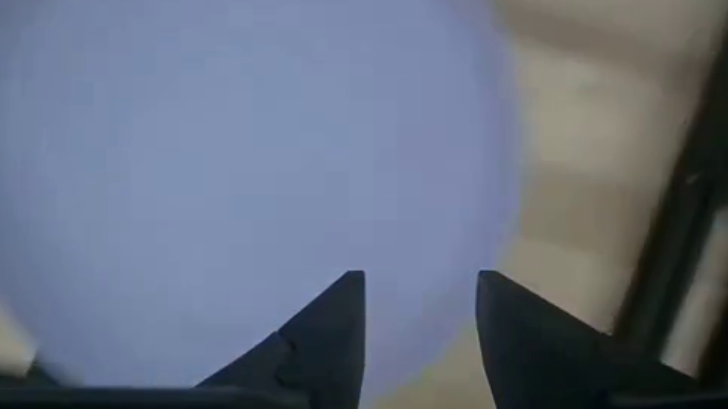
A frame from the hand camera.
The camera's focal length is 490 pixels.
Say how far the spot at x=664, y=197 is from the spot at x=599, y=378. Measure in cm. Estimated: 22.3 cm.
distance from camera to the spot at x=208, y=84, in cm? That's 24.0 cm.
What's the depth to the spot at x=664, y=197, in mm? Roughly 245 mm from the viewpoint.
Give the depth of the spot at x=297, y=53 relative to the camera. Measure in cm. 23.7 cm from the camera.
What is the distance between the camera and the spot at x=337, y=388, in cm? Roughly 6.9 cm.
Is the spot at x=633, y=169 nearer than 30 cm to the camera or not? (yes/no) Yes.
